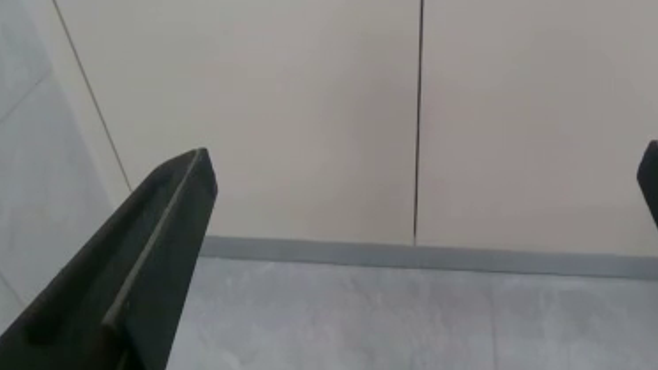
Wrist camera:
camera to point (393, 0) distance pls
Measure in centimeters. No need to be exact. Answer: 61 centimeters
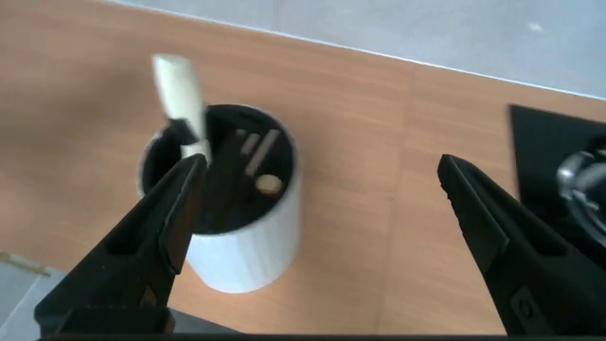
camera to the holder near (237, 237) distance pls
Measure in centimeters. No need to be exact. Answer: 28 centimeters
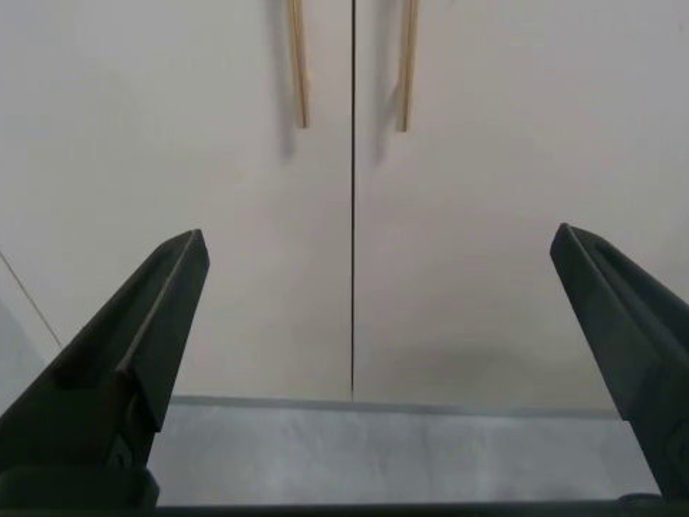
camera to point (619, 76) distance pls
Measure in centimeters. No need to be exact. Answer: 36 centimeters
